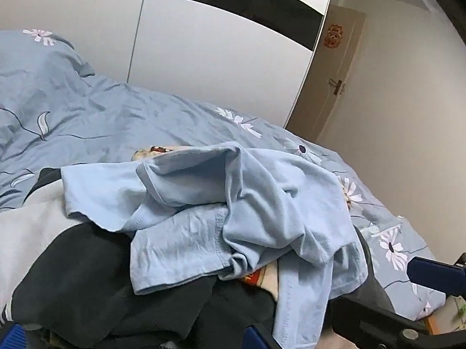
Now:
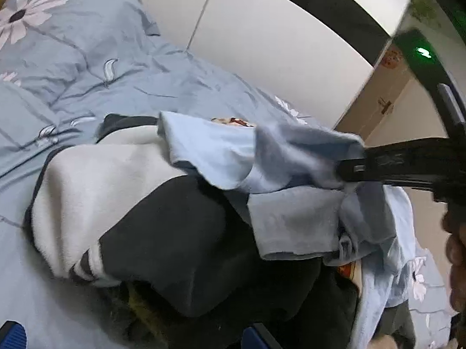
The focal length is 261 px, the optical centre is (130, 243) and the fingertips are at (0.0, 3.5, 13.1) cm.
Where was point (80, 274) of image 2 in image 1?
[4, 322]
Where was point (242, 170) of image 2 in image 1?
[132, 207]
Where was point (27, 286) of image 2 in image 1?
out of view
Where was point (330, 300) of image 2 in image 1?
[237, 311]
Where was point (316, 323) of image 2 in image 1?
[225, 337]
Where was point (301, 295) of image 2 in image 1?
[191, 315]
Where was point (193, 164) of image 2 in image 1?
[83, 213]
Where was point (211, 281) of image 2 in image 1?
[99, 315]
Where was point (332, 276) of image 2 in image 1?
[239, 286]
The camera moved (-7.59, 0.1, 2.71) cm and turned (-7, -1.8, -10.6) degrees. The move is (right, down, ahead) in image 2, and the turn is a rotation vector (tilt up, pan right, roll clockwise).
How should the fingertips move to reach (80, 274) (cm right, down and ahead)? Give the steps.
In image 1: (4, 322)
Lens distortion: too large to triangulate
Estimated depth ~ 18.3 cm
Right of the camera = (x - centre x) * depth / focal length = (80 - 130) * 18.3 / 261 = -3.5 cm
Down from the camera = (y - centre y) * depth / focal length = (274 - 243) * 18.3 / 261 = 2.2 cm
Offset = (right, down, depth) - fingertips = (-3.5, 2.2, 18.3) - (0.0, 3.5, 13.1) = (-3.5, -1.3, 5.2) cm
If I closed now, would that point be between the fingertips? no
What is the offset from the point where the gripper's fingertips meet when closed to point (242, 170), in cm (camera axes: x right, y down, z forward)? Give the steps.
In image 1: (132, 207)
Lens distortion: too large to triangulate
Estimated depth ~ 19.8 cm
Right of the camera ~ 9.3 cm
Down from the camera ~ -6.1 cm
Offset = (right, down, depth) - fingertips = (9.3, -6.1, 19.8) - (0.0, 3.5, 13.1) = (9.3, -9.6, 6.7) cm
If I closed now, would that point be between the fingertips? no
